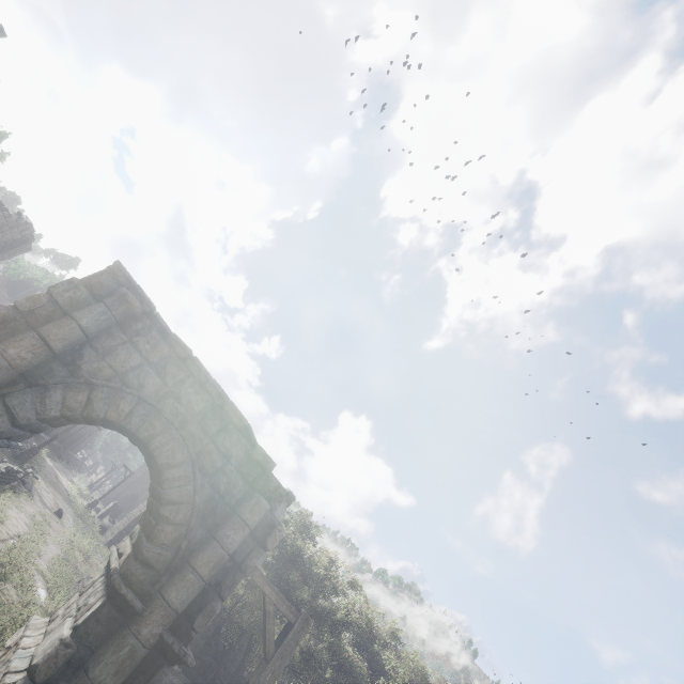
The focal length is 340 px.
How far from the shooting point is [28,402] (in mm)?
6504

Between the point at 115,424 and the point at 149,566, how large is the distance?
2960 mm

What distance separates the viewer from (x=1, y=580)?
802cm

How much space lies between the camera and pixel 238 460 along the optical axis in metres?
8.36

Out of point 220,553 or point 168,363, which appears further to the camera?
point 168,363

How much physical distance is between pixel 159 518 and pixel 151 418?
2.09 meters

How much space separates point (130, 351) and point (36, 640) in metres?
5.83

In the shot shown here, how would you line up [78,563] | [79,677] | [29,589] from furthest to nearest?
[78,563] → [29,589] → [79,677]

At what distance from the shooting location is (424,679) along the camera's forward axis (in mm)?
14633

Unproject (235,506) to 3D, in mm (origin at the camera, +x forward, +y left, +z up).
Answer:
(8039, 2500, -3856)

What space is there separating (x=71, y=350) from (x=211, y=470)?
393 centimetres

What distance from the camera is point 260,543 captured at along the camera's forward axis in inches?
320

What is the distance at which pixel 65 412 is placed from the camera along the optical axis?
22.2ft

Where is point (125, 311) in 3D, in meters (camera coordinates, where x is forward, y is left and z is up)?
(7.67, 4.85, 0.68)

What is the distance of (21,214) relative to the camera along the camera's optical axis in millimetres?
20891

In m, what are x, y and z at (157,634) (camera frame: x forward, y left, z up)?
(6.43, 3.47, -5.50)

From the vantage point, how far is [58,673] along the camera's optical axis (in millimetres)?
5828

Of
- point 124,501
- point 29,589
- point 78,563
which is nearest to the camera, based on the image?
point 29,589

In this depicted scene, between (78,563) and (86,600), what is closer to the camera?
(86,600)

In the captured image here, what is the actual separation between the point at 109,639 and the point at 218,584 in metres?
1.97

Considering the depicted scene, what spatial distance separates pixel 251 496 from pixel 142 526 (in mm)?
2766

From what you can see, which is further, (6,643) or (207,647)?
(207,647)

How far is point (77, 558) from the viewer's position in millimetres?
17219
